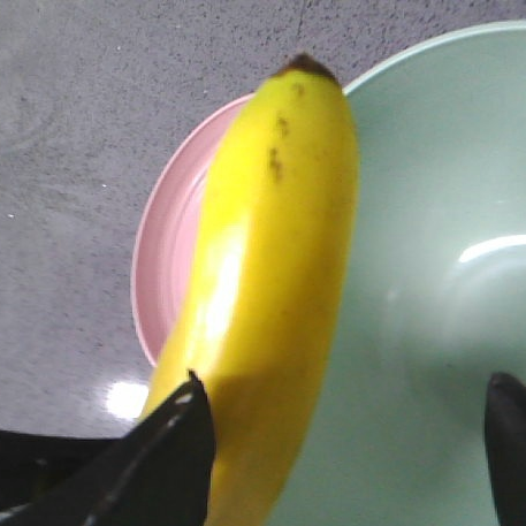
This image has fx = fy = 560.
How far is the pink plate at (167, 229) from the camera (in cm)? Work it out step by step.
Actual size ~ 16.0 cm
Edge pixels: (137, 333), (208, 118)
Size in the image = sqrt((208 - 137)**2 + (333 - 118)**2) = 226 px
Depth = focal length * actual size / size in the image = 560 * 16.0 / 226 = 39.6 cm
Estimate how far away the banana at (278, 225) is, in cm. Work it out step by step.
Actual size ~ 9.3 cm
Edge pixels: (212, 470), (322, 65)
Size in the image = sqrt((322 - 212)**2 + (470 - 65)**2) = 420 px
Depth = focal length * actual size / size in the image = 560 * 9.3 / 420 = 12.4 cm
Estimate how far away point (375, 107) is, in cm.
23.1
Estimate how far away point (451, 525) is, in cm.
21.4
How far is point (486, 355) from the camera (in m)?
0.255
